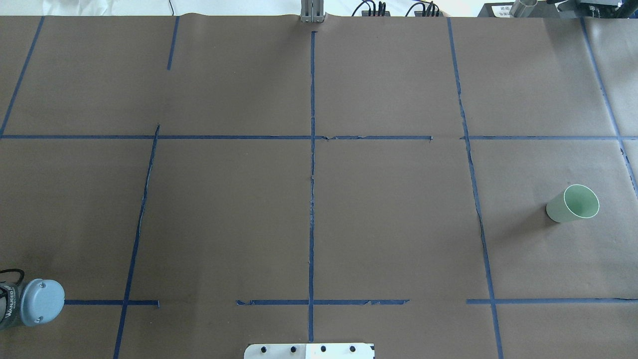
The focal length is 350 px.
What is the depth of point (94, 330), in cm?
73.2
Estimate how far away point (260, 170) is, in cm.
86.3
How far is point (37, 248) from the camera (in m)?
0.789
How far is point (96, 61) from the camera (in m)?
0.977
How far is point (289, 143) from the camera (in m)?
0.890
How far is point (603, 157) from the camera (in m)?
0.887
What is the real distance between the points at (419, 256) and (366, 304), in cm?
16.4
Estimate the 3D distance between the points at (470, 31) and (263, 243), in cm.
84.5
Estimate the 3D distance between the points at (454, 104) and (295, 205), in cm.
50.5
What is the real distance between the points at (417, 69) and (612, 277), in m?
0.681
